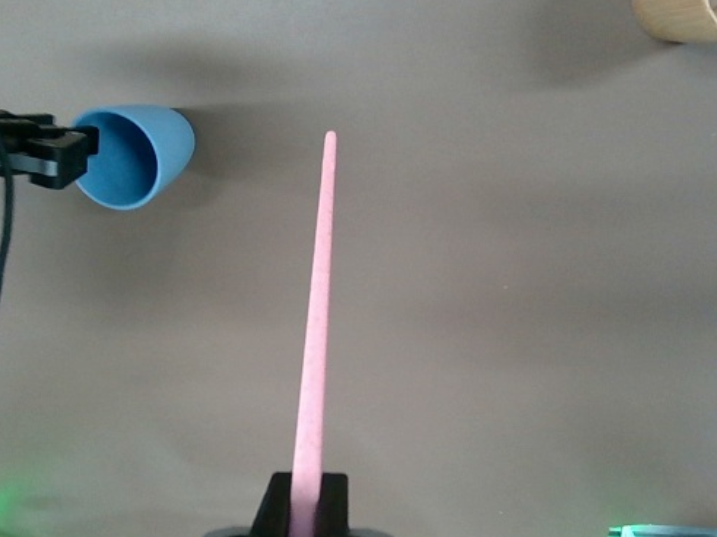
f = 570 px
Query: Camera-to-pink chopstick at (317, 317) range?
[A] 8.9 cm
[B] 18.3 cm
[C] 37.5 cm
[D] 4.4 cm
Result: [B]
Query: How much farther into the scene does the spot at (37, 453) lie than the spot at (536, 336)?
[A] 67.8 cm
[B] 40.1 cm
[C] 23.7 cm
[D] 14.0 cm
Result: [D]
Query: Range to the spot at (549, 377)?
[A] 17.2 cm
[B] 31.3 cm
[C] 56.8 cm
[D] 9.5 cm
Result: [C]
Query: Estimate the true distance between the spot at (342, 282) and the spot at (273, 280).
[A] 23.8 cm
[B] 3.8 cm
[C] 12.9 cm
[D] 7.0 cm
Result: [D]
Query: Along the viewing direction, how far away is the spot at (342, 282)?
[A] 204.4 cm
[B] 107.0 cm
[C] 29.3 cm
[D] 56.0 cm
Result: [D]
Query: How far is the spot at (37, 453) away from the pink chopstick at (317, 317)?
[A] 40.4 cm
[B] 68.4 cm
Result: [B]
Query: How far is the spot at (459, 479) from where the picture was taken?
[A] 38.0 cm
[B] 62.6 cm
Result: [B]
